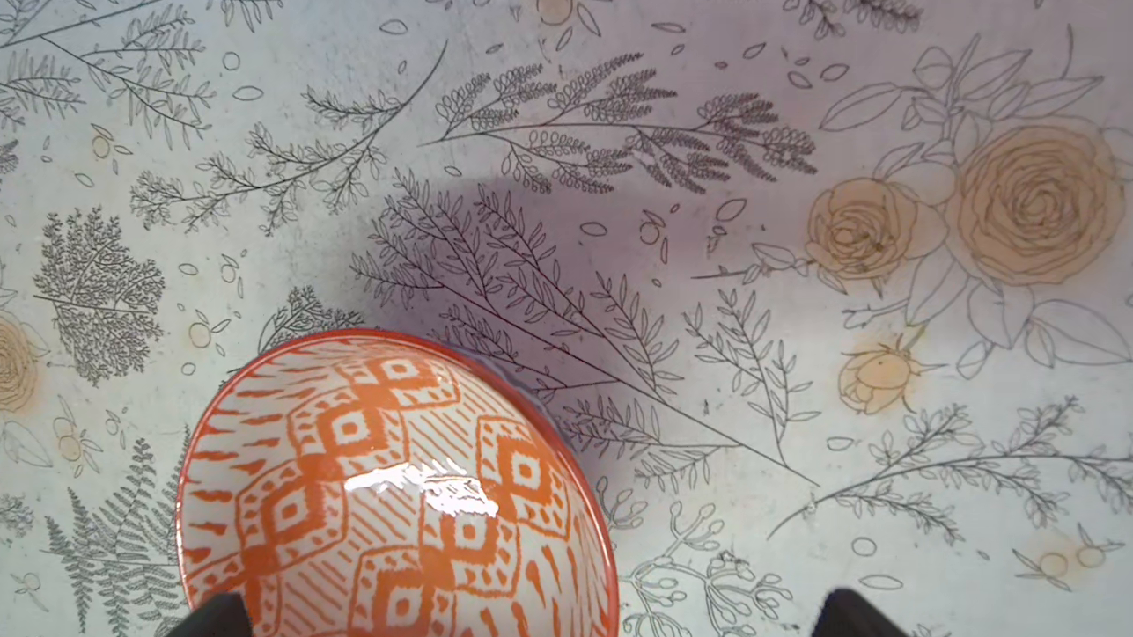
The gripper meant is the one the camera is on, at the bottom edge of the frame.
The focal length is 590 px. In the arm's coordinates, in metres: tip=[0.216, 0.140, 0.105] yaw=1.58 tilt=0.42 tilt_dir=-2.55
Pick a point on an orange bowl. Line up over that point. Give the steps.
Orange bowl: pixel (399, 563)
Going straight down, the gripper lands at: (599, 425)
Offset right in the picture ≈ -0.062 m
Offset up in the picture ≈ -0.043 m
Picture right, in the arm's axes = (cos(yaw), sin(yaw)) = (cos(1.58), sin(1.58)) = (-0.009, 1.000)
Picture up, in the arm's axes = (-sin(yaw), cos(yaw)) = (-1.000, -0.009)
Move = offset right · picture right + offset up · picture up = -0.062 · (-0.009, 1.000) + (-0.043) · (-1.000, -0.009) = (0.044, -0.062) m
Target = tip + move = (0.216, 0.140) + (0.044, -0.062) = (0.260, 0.078) m
Distance to move = √(0.044² + (-0.062)²) = 0.076 m
Lined up to begin with (within 0.02 m)? 0.076 ≥ 0.02, so no
